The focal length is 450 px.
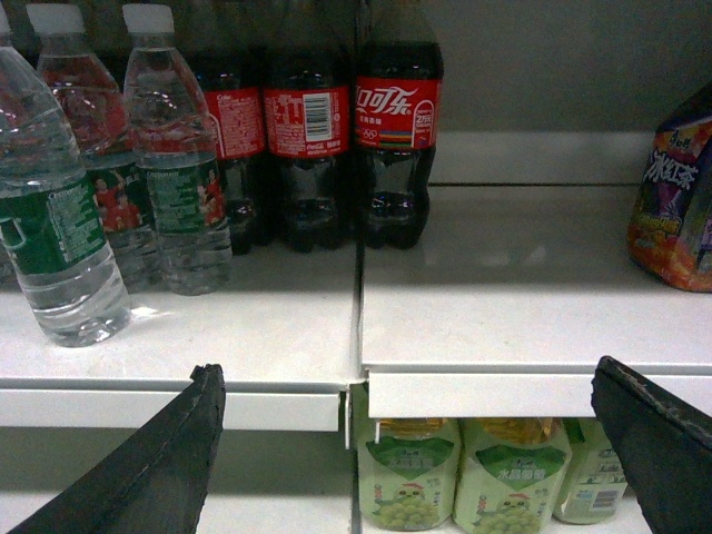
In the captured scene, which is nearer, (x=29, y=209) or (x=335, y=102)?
(x=29, y=209)

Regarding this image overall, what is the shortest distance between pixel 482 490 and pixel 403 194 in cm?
28.5

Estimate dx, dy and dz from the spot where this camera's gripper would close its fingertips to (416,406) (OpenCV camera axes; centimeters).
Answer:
(2.6, 6.6, 20.2)

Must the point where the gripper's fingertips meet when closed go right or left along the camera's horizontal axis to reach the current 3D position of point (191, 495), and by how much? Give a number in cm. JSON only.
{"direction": "left", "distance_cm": 4.2}

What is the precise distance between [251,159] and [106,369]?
0.711 feet

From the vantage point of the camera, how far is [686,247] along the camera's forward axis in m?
0.36

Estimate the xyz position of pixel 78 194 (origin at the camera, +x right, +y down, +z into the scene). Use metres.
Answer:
(-0.190, -0.055, 0.295)

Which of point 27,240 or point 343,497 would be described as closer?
point 27,240

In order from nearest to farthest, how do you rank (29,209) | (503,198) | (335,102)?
(29,209) → (335,102) → (503,198)

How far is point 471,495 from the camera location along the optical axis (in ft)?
1.36

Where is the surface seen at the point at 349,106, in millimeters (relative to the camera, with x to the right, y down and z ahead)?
(-13, -156, 408)

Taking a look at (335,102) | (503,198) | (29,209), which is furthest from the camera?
(503,198)

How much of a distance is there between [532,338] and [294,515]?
32.8 cm

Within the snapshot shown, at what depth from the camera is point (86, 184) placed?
11.86 inches

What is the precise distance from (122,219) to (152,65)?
0.12 metres

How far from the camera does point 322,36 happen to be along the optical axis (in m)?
0.39

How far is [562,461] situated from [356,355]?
23.1cm

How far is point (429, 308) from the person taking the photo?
0.36m

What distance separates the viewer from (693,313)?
0.35m

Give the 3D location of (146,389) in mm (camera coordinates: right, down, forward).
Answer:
(-152, 80, 309)

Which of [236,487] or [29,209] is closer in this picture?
[29,209]

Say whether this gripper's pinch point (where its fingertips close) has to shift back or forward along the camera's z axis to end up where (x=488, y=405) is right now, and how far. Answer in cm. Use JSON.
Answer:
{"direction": "forward", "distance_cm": 20.5}

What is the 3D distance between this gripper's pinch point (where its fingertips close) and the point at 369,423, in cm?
22.7

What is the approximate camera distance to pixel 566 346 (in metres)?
0.32

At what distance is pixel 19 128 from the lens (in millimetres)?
262

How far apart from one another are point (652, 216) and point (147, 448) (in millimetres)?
429

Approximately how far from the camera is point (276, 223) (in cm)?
46.5
